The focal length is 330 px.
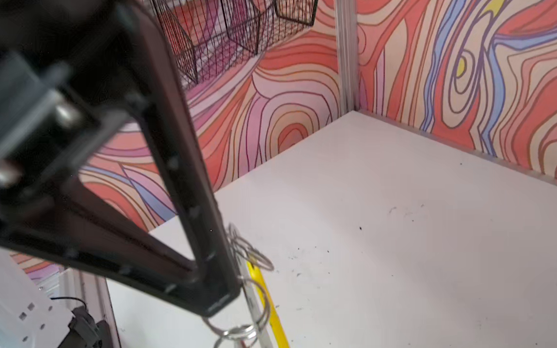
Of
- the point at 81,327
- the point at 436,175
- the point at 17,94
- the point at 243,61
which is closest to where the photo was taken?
the point at 17,94

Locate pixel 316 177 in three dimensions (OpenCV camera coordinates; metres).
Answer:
(0.077, 0.009, 0.720)

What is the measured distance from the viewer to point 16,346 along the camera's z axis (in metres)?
0.290

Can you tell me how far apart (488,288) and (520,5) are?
0.407 metres

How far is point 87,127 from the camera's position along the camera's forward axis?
0.238 feet

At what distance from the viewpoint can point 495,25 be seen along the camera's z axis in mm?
606

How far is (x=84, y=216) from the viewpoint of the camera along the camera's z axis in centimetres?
9.1

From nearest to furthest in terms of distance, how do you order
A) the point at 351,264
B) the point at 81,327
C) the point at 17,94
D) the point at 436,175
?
the point at 17,94 < the point at 81,327 < the point at 351,264 < the point at 436,175

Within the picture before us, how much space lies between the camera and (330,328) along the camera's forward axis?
44.7 centimetres

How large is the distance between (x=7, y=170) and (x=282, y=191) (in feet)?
2.096

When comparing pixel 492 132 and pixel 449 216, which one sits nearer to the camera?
pixel 449 216

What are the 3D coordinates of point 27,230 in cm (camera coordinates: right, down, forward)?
(-6.3, 1.3, 7.3)

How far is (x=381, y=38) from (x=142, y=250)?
80.9 cm

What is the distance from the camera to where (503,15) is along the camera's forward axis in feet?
1.940

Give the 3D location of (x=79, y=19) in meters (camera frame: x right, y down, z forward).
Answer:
(-0.038, -0.028, 0.060)

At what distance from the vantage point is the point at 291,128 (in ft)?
2.851

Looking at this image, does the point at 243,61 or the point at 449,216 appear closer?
the point at 449,216

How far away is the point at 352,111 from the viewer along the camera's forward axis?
916 mm

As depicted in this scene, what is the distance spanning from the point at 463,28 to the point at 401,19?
133mm

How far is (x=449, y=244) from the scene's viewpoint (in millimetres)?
526

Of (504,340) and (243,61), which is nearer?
(504,340)

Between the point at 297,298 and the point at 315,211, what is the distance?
18.5 cm
